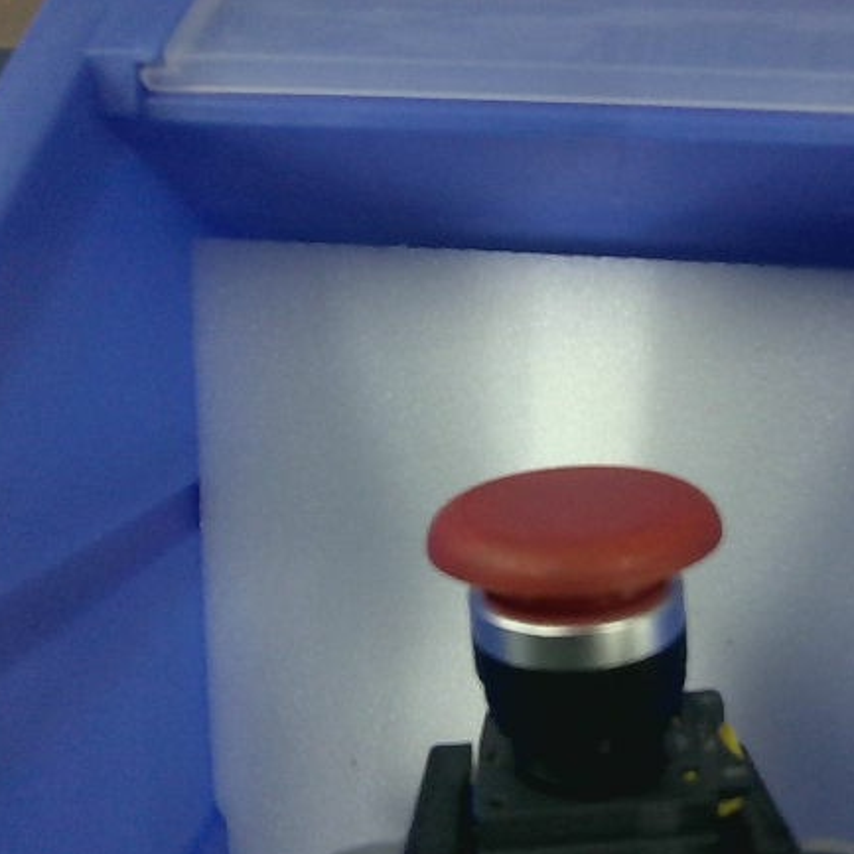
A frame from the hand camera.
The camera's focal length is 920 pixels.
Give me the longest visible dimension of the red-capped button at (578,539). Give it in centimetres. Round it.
5
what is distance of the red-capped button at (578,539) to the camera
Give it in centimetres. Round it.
14
